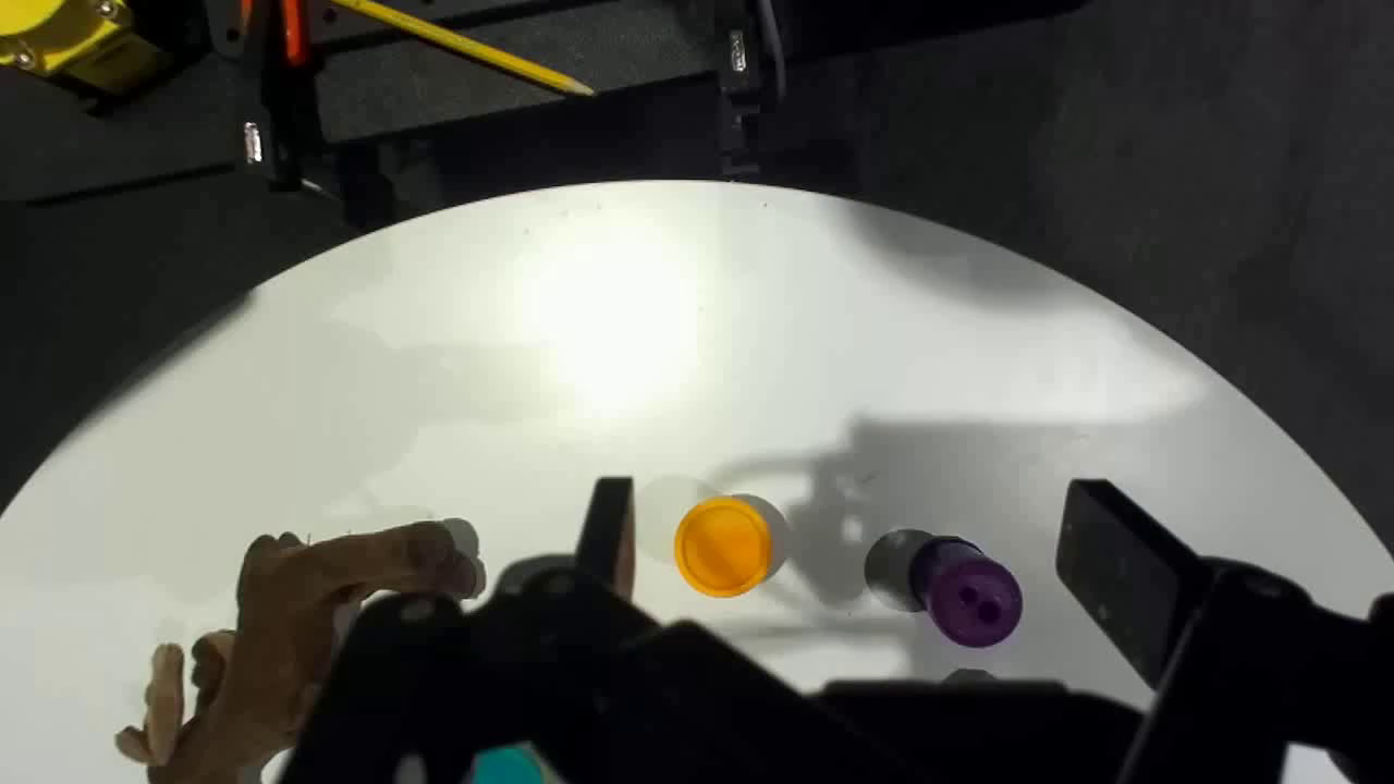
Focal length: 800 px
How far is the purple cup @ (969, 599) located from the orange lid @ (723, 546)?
5.0 inches
